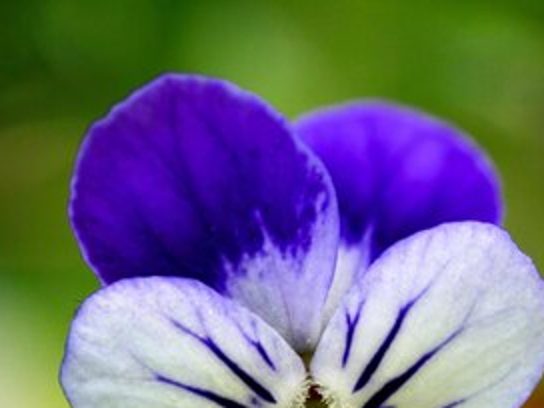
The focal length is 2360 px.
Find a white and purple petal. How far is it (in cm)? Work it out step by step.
Position in the image: (209, 201)
Opposite edges: (91, 129), (331, 275)
Apparent size = sqrt((331 - 91)^2 + (275 - 129)^2) = 281 px
Real size: about 1.1 cm
Distance = focal length * real size / apparent size = 2360 * 1.1 / 281 = 9.2 cm
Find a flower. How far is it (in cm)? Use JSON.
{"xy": [305, 341], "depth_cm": 9.9}
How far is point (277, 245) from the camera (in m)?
0.096
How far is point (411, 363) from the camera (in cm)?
9.5
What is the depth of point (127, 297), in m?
0.091
